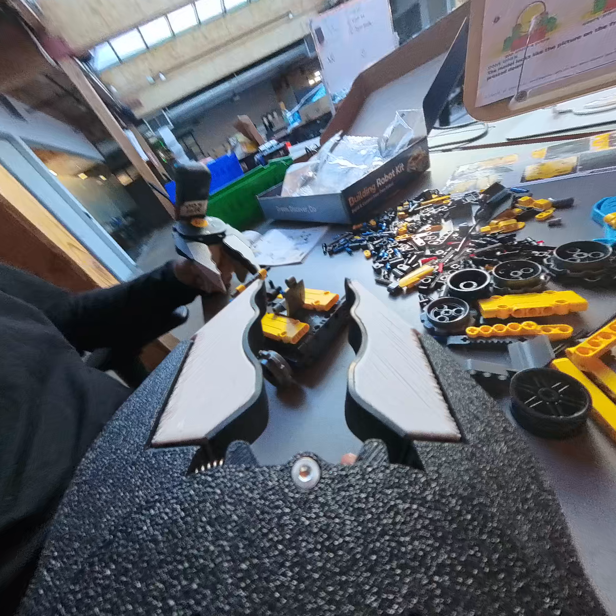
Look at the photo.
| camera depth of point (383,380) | 0.077 metres |
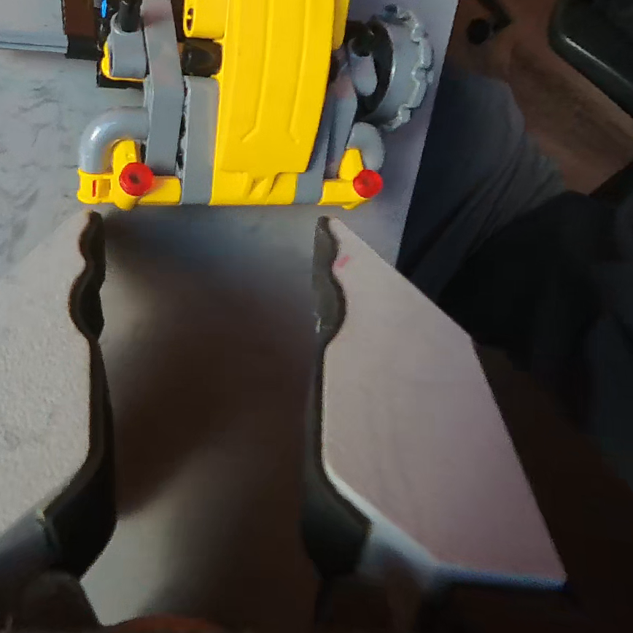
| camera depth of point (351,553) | 0.074 metres |
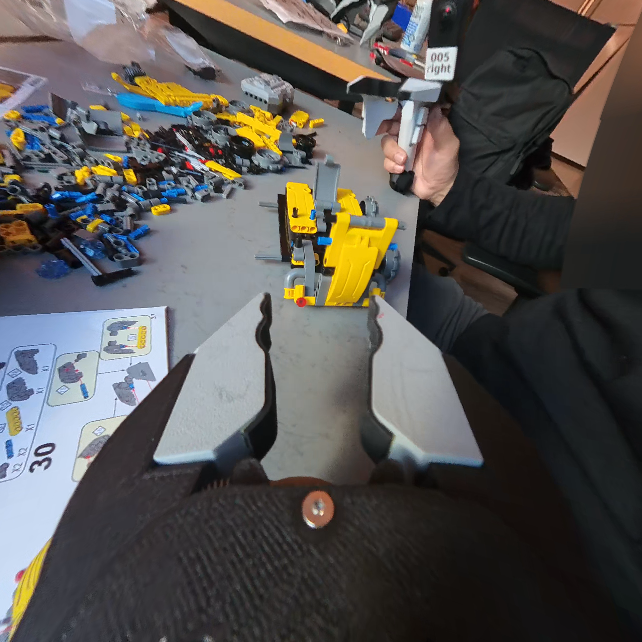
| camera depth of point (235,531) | 0.047 metres |
